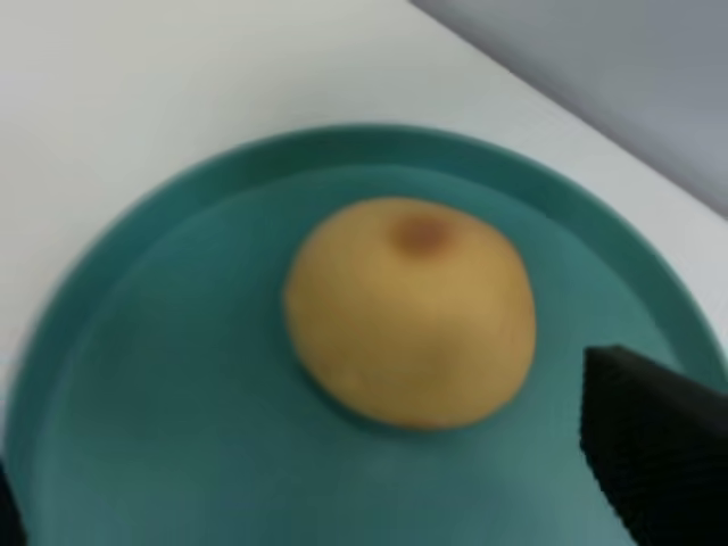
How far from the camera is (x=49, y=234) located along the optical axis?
0.891 ft

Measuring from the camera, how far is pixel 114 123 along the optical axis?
29.2 cm

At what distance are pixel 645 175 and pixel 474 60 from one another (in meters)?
0.090

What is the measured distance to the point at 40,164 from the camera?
28.4 centimetres

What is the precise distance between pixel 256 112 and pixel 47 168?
0.287 feet

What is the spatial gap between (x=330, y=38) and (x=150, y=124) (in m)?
0.088

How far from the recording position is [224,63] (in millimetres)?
305

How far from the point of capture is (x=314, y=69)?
0.306 m

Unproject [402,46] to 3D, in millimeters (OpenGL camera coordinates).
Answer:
(16, 102, -312)

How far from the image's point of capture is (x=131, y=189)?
0.914 ft

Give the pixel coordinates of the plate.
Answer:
[138,342]

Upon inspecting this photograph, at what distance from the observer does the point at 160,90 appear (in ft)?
0.978

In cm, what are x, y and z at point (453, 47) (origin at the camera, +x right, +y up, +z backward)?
(3.9, 10.2, -31.3)

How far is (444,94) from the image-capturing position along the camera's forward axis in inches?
11.86

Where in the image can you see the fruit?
(410, 308)

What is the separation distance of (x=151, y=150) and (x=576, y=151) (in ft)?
0.574
